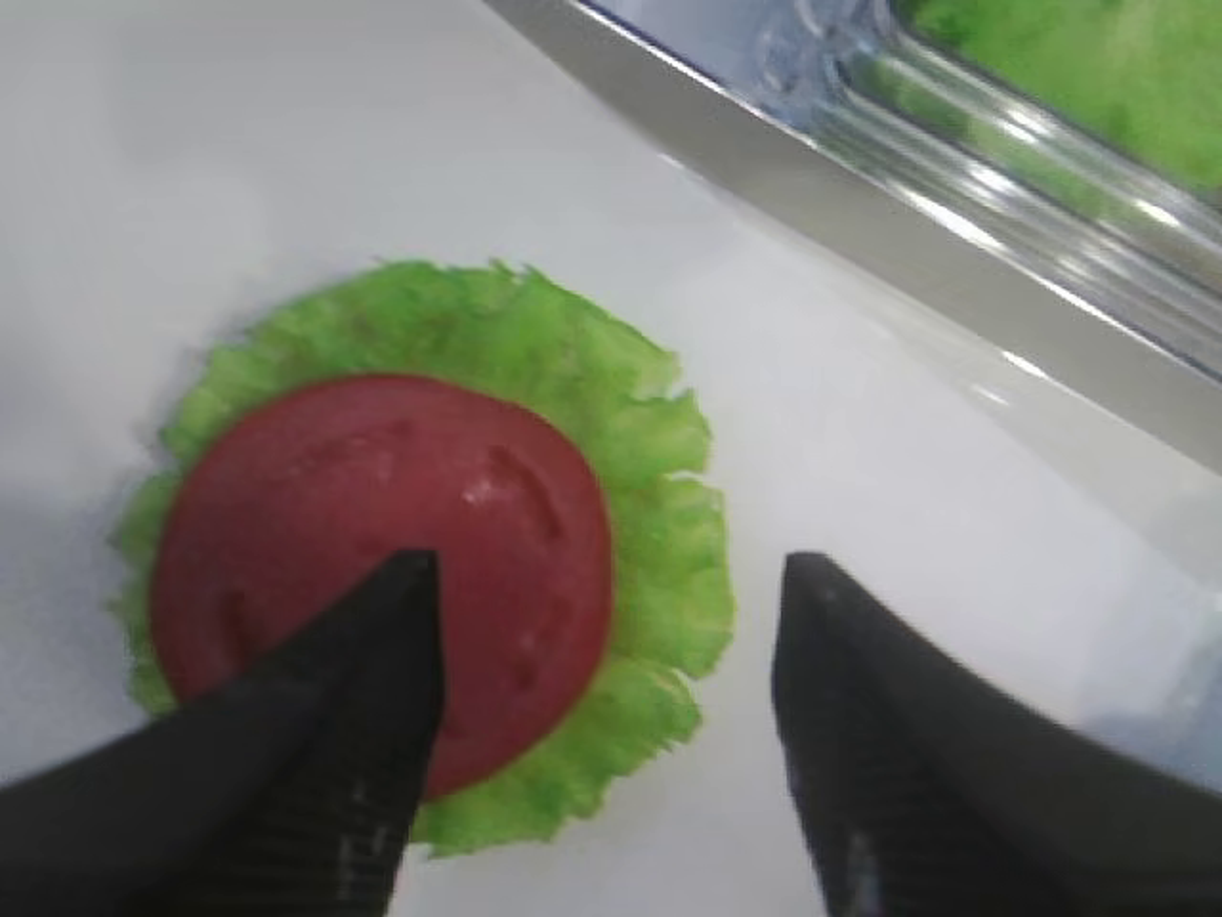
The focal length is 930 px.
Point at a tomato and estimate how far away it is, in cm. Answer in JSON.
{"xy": [365, 535], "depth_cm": 17.1}
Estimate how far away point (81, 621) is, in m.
0.193
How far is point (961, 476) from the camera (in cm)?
22.0
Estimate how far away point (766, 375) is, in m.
0.214
